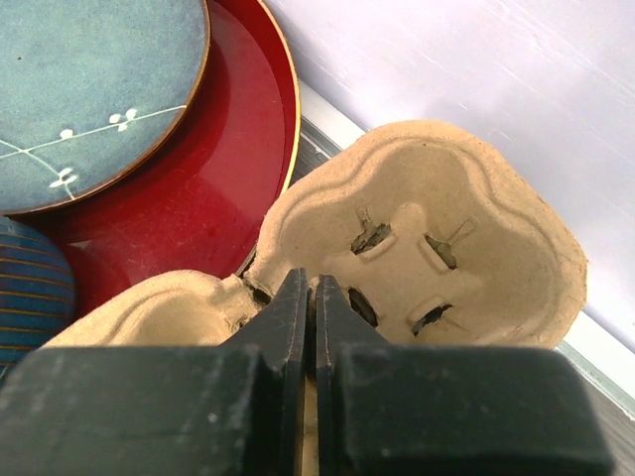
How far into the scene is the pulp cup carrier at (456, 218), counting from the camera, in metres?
The depth is 0.147 metres.
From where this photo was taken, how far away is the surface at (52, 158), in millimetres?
218 millimetres or so.
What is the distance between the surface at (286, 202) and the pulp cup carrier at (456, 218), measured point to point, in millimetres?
Approximately 65 millimetres.
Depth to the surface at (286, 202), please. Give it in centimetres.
Roughly 14.0 centimetres from the viewpoint.
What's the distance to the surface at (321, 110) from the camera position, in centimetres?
It's about 25.8 centimetres away.
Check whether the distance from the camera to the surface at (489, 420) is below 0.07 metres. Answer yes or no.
Yes
